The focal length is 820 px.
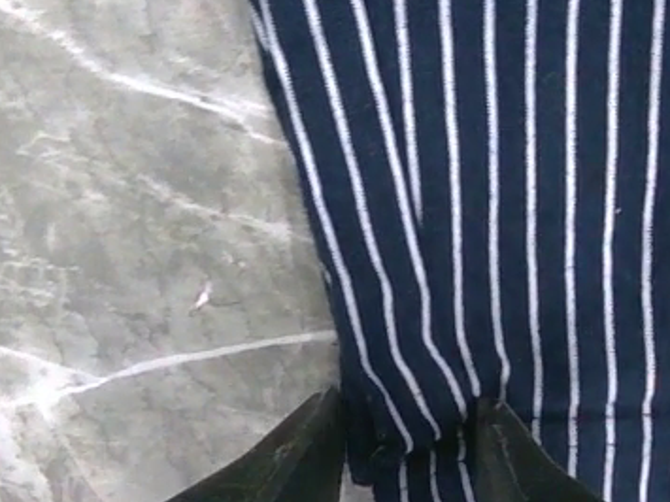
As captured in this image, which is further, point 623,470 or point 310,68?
point 623,470

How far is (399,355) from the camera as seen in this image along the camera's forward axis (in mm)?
145

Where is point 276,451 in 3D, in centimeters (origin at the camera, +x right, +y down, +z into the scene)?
(-0.8, 2.7, 11.0)

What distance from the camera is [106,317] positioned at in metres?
0.149

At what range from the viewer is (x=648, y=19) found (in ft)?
0.399

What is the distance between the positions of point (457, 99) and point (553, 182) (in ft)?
0.068

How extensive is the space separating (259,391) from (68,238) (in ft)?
0.139

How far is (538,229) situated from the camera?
0.135m

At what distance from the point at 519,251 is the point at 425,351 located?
25 mm

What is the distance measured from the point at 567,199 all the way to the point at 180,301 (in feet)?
0.226

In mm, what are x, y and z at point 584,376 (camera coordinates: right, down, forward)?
(46, 23, 145)

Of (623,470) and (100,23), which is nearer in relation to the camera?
(100,23)

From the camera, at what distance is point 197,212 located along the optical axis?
14.1 cm

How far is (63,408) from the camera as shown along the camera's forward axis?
0.157 metres

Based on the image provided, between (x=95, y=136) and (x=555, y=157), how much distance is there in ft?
0.241

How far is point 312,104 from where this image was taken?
5.11 inches

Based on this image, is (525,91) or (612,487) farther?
(612,487)

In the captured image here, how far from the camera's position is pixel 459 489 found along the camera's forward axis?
156mm

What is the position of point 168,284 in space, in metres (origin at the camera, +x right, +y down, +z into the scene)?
(-0.028, 0.006, 0.146)

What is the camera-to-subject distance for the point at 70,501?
6.54 inches

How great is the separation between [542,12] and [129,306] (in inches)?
3.35
